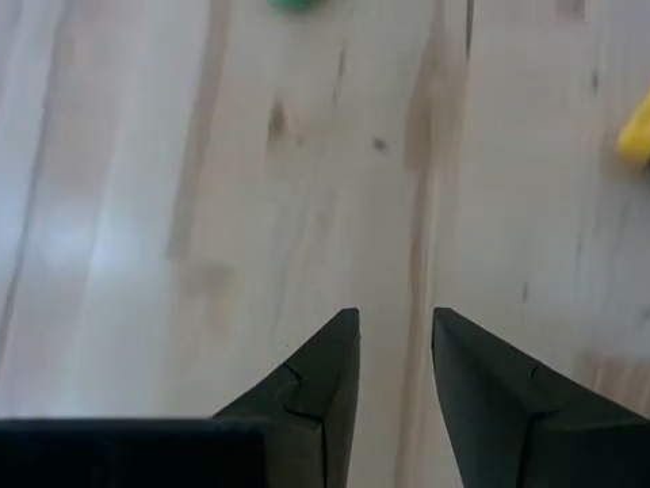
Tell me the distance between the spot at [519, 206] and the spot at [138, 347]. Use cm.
Approximately 17.8 cm.
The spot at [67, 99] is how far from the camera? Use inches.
Approximately 9.9 in.
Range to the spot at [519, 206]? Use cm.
Approximately 16.2 cm.
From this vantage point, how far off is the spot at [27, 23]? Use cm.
Approximately 27.1 cm.
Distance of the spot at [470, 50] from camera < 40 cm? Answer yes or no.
Yes.
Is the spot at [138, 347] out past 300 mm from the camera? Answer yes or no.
No.
